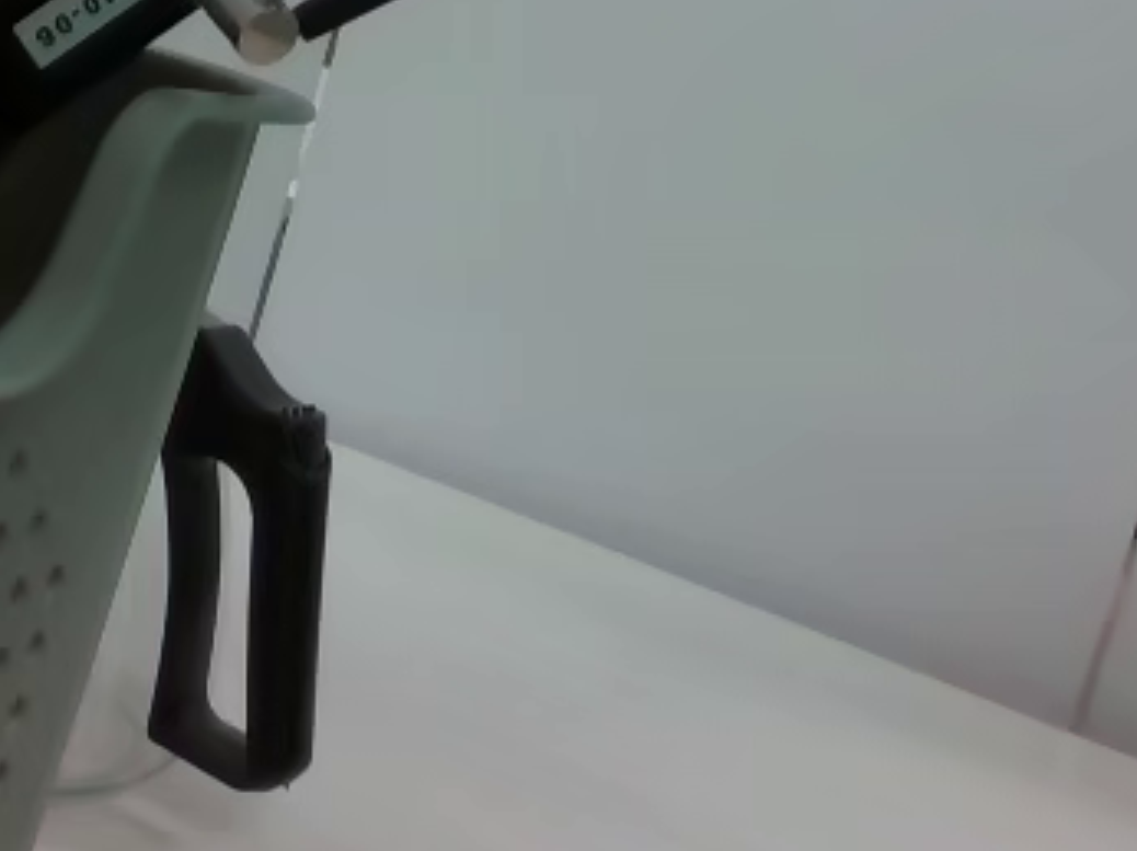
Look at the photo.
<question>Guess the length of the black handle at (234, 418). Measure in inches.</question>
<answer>4.1 in end to end.</answer>
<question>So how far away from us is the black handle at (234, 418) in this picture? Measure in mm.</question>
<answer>Somewhere near 476 mm.</answer>
